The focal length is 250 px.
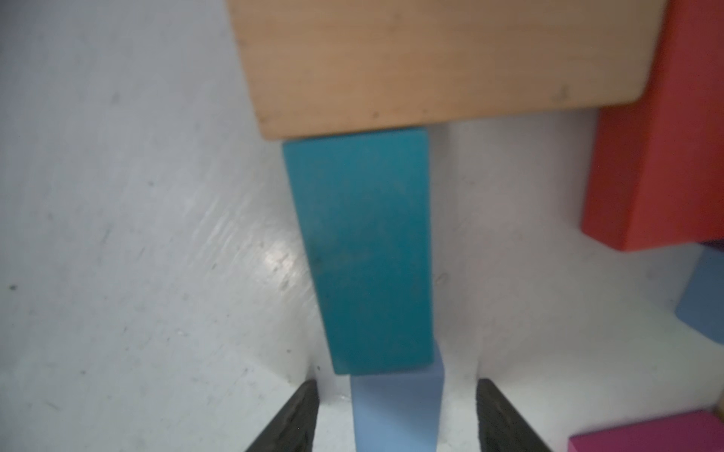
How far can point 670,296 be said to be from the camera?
0.084m

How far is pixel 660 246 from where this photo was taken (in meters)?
0.061

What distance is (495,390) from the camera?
0.081 meters

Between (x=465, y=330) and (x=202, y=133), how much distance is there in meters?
0.093

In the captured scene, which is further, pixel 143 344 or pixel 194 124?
pixel 143 344

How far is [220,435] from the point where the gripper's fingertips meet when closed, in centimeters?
6.8

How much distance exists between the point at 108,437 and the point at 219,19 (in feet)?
0.468

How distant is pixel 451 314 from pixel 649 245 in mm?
52

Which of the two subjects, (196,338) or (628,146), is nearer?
(628,146)

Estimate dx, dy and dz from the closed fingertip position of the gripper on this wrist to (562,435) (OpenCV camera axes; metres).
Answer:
(0.082, 0.032, 0.016)

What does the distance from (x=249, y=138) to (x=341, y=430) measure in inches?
4.22

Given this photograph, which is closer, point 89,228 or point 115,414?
point 89,228

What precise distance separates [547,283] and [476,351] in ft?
0.107

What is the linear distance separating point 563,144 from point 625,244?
2.7 centimetres

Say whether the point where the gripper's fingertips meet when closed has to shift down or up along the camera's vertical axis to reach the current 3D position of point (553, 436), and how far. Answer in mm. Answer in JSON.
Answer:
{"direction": "down", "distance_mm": 32}

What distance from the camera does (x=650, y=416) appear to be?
109mm

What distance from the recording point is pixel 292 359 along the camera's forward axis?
0.088 metres

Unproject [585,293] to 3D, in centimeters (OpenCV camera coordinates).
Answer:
(6.7, 1.7, 8.2)

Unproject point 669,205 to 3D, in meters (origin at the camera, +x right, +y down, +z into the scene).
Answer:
(0.067, -0.007, 0.058)

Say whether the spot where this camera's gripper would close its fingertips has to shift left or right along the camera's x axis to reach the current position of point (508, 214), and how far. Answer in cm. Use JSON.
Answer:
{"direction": "right", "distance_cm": 3.6}

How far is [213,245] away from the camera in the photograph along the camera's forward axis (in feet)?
0.233

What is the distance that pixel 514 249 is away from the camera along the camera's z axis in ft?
0.246

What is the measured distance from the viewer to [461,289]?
8.0cm

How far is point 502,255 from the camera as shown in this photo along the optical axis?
76 millimetres

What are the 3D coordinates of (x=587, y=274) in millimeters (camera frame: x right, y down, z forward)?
(66, 11, 79)
